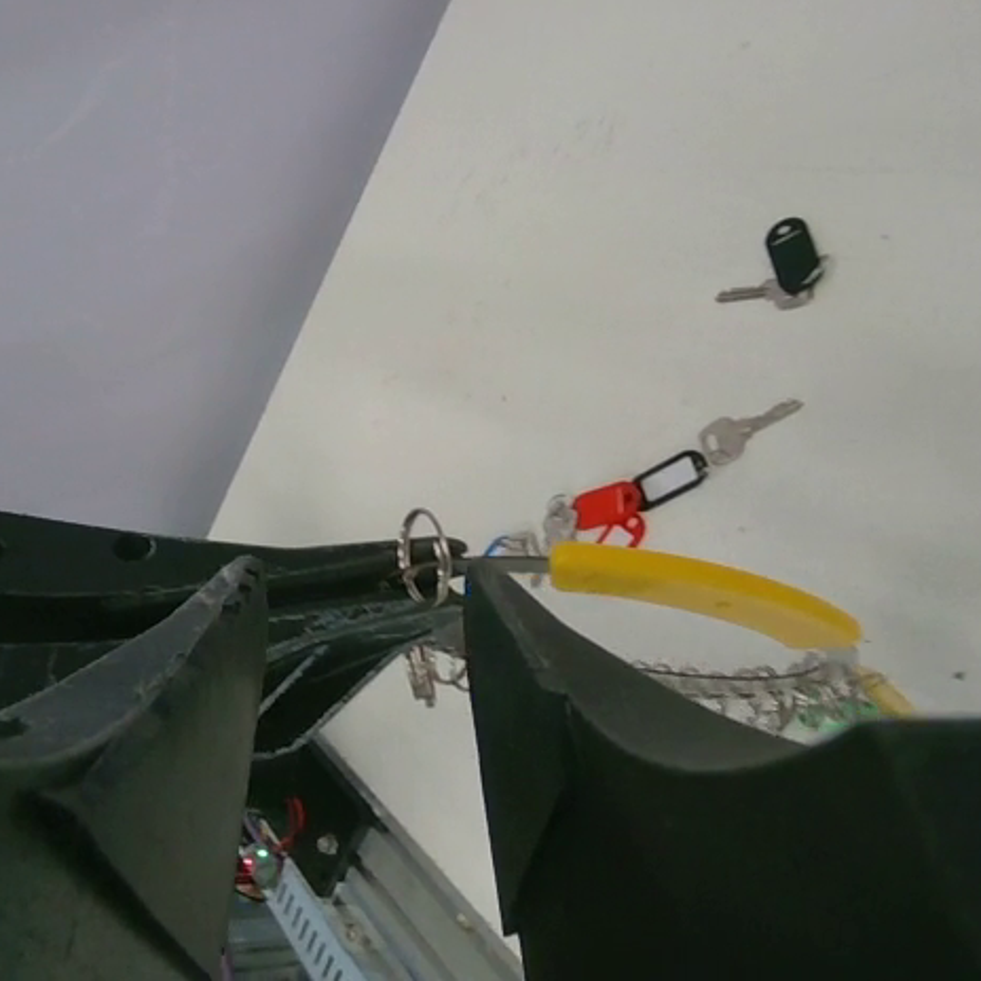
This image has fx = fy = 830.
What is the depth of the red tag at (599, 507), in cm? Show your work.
Real span: about 4.0 cm
Endpoints: (575, 513), (641, 498)
Apparent span = sqrt((641 - 575)^2 + (513 - 498)^2) = 68 px
Distance from the camera = focal length * real span / apparent span = 830 * 4.0 / 68 = 48.8 cm
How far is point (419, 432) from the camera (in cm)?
61.6
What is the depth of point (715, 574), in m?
0.178
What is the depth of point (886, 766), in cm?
3.3
